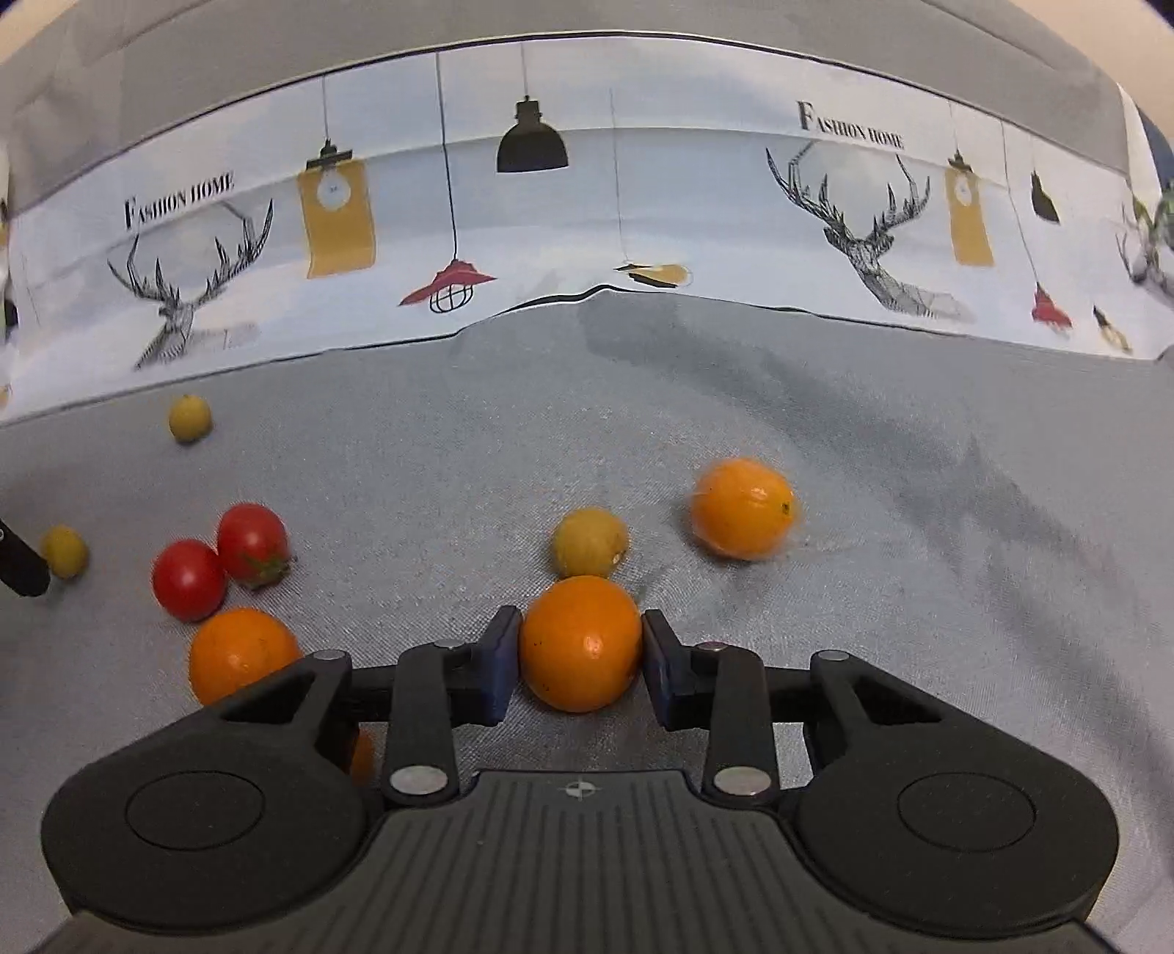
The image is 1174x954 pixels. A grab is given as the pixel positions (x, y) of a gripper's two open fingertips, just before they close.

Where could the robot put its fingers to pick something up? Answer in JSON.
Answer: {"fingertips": [[663, 498], [819, 541]]}

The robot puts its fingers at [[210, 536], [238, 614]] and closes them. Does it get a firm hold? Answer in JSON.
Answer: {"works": true}

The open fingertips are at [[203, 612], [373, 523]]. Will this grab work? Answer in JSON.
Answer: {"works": false, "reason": "finger_hits_object"}

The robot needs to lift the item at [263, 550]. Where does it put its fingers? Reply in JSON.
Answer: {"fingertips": [[213, 535], [237, 613]]}

